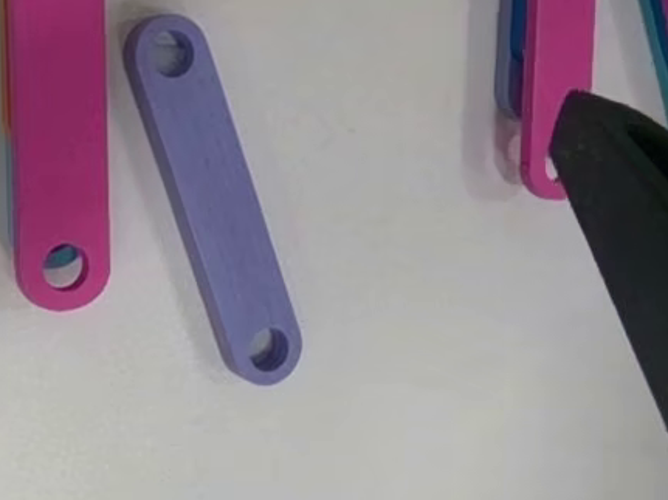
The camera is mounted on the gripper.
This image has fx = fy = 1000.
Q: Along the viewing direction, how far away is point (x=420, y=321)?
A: 26.7 centimeters
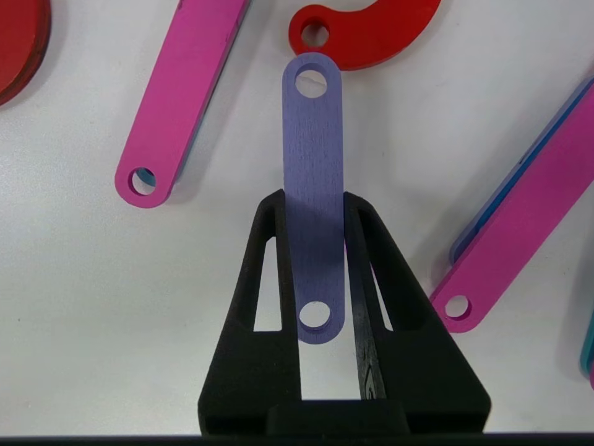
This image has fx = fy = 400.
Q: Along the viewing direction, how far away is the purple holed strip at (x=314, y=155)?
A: 11.8 centimeters
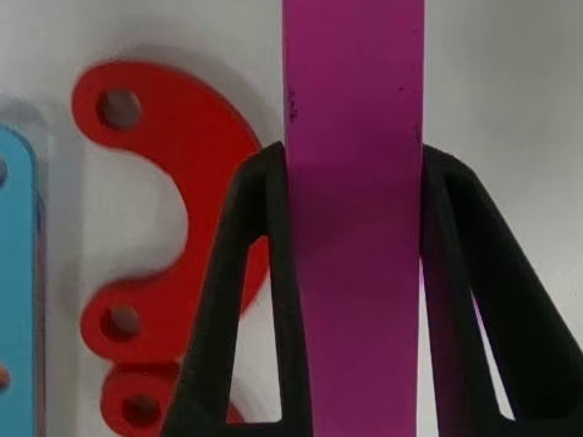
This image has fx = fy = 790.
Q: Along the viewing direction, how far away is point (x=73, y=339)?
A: 19.5 centimeters
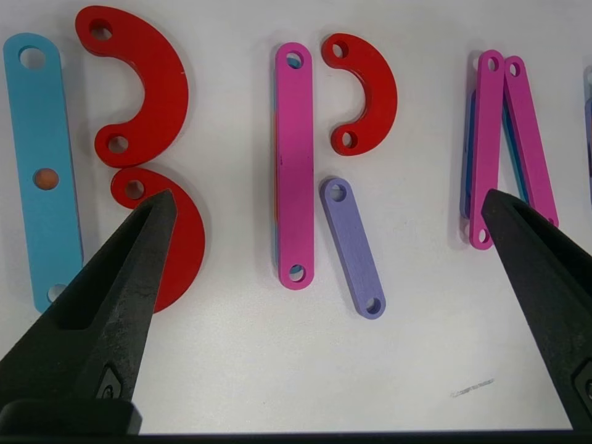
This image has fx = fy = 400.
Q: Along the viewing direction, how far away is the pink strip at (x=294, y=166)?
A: 21.2 centimeters
